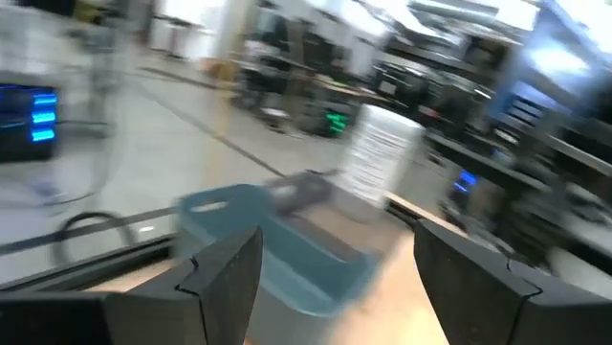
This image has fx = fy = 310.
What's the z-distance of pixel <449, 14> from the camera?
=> Approx. 450.2 centimetres
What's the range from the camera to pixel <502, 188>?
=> Approx. 103.0 centimetres
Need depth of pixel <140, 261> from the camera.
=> Approx. 32.0 centimetres
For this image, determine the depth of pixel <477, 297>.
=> Approx. 7.1 centimetres
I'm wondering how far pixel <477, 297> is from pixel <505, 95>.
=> Approx. 116.0 centimetres
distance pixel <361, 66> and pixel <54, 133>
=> Approx. 424.4 centimetres
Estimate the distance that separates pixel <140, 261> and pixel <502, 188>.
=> Approx. 108.9 centimetres
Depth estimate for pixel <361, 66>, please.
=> Approx. 503.2 centimetres
